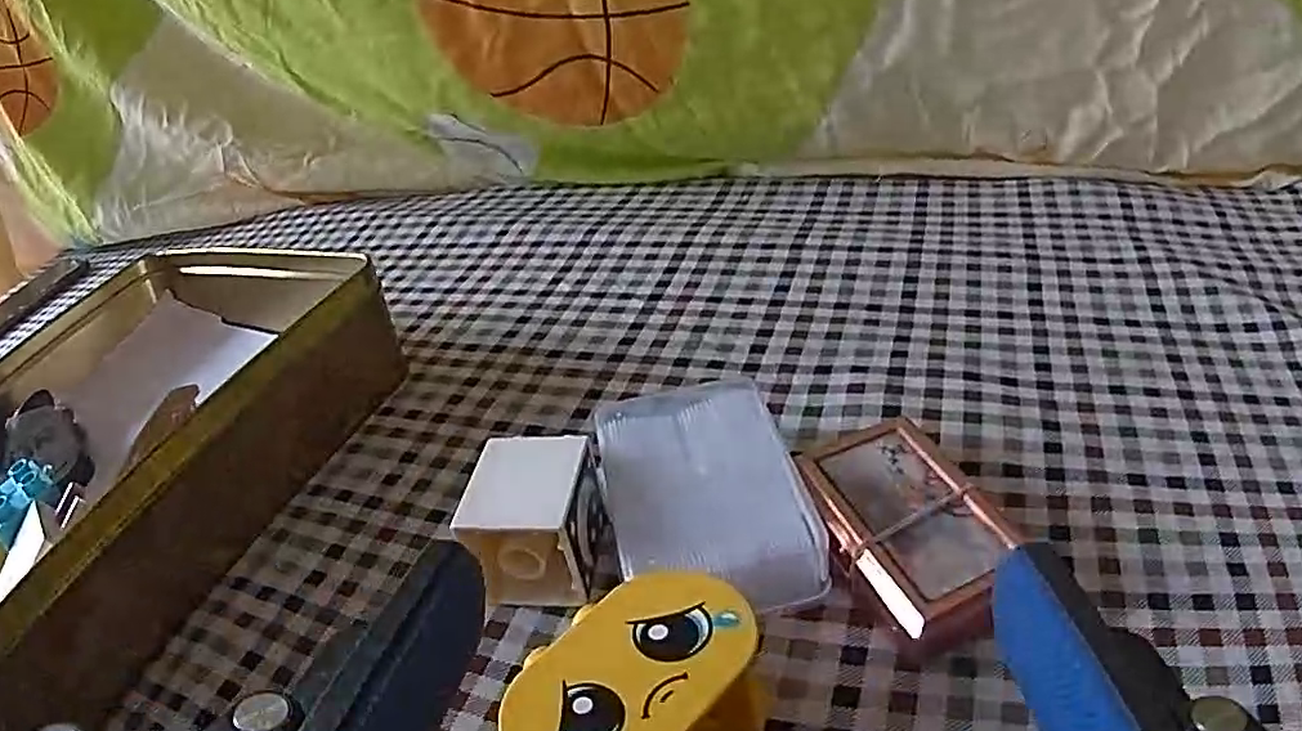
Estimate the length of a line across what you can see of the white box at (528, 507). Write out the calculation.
Real span: about 4.7 cm
Endpoints: (528, 436), (528, 604)
Span in the image = 604 - 436 = 168 px
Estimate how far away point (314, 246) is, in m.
0.45
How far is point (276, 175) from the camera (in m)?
0.49
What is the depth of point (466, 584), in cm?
9.9
